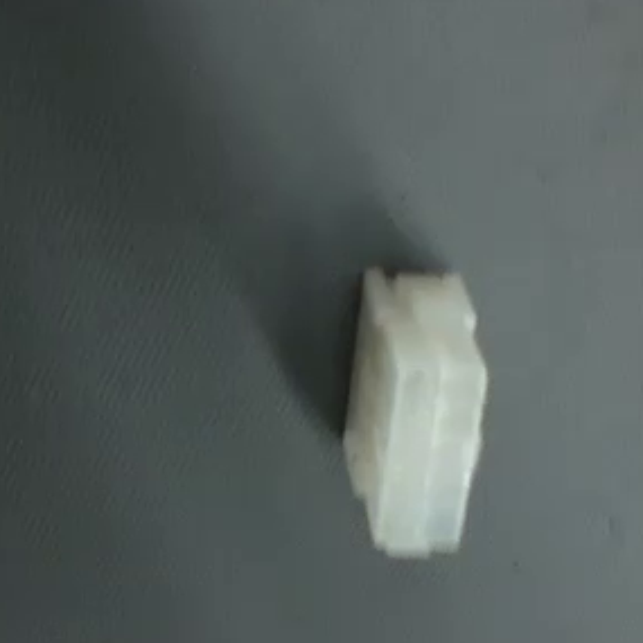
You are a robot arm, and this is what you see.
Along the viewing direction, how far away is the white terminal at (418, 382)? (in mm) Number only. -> 155
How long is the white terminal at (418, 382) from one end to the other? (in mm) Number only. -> 34
